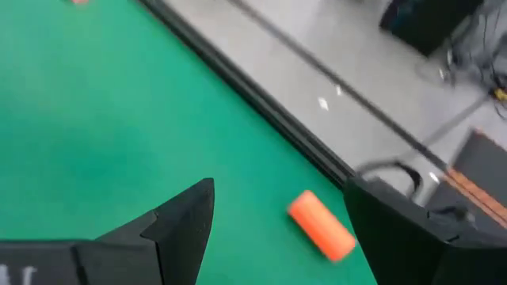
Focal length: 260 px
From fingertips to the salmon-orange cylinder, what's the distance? about 13.9 cm
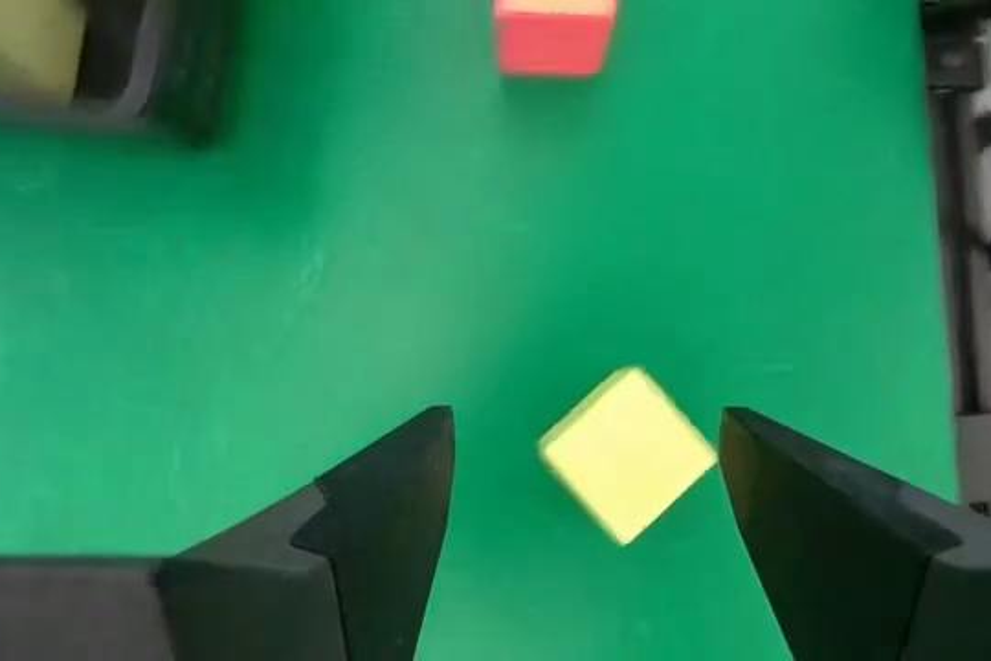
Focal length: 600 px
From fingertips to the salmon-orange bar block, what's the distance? about 11.0 cm
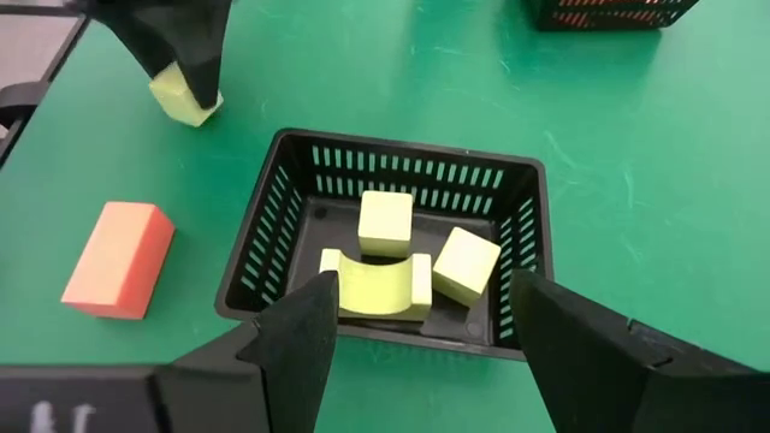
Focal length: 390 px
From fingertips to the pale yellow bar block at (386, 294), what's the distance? about 10.6 cm
